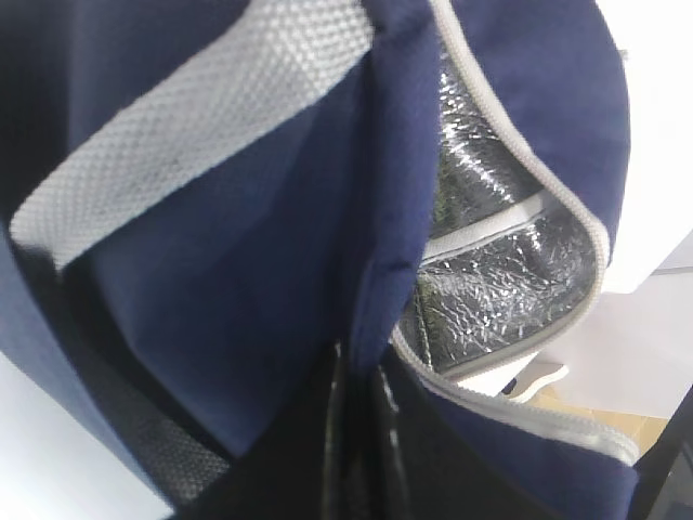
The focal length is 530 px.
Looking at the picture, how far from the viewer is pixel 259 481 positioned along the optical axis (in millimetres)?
68

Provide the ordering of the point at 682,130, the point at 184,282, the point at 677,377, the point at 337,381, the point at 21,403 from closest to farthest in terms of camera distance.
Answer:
1. the point at 337,381
2. the point at 184,282
3. the point at 21,403
4. the point at 682,130
5. the point at 677,377

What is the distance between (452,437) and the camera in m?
0.08

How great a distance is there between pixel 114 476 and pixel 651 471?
1.592ft

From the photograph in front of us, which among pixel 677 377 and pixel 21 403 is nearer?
pixel 21 403

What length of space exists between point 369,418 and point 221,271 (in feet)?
0.16

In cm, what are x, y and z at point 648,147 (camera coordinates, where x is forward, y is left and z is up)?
(53.9, -30.2, 9.5)

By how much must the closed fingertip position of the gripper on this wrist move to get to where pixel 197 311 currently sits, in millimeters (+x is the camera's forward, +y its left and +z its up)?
(5, 37, 15)

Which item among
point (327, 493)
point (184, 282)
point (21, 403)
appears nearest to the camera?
point (327, 493)

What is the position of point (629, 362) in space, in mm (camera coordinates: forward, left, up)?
(1187, -624, -265)

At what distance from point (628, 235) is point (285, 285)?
46.1cm

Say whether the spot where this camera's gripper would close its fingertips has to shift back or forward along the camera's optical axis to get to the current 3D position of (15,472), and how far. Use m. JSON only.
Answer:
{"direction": "forward", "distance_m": 0.093}

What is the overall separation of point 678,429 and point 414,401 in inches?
21.45

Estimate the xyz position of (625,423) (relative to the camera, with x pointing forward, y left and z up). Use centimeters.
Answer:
(130.8, -67.8, -44.0)

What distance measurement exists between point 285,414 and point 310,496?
0.02 metres

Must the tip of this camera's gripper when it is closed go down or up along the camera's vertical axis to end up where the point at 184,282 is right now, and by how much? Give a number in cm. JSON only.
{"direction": "up", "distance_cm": 2.3}

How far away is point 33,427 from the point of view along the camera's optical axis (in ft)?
0.72

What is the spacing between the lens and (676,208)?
21.76 inches

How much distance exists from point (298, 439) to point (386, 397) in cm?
1.9

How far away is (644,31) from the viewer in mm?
573

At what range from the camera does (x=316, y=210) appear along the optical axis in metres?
0.12

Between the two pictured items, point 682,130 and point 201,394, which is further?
point 682,130

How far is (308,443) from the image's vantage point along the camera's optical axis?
0.256ft

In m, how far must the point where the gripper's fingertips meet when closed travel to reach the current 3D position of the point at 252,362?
0.03

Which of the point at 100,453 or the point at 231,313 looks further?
the point at 100,453

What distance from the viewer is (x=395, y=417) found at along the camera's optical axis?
0.09m

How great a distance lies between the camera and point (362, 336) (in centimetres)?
10.4
